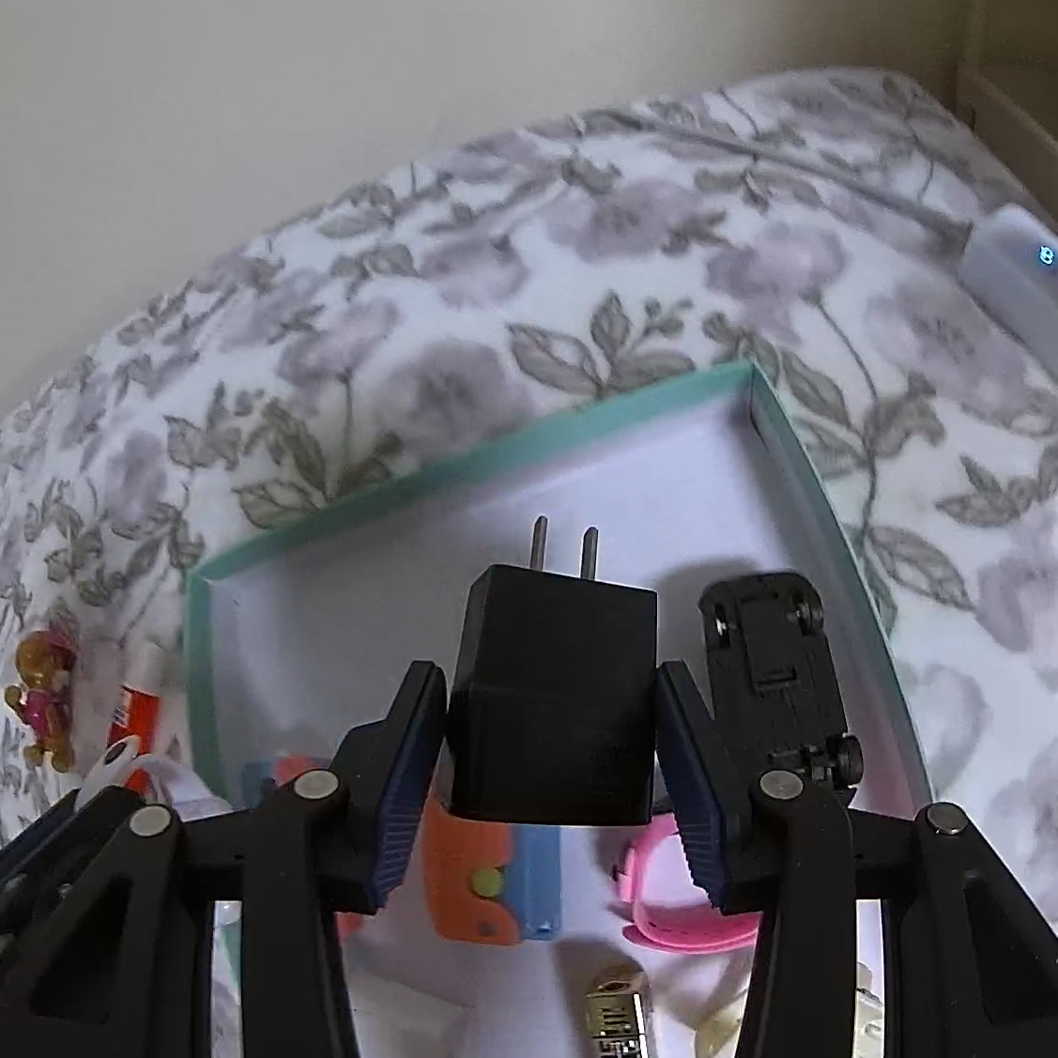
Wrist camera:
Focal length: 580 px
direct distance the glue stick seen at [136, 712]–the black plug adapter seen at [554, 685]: 0.220 m
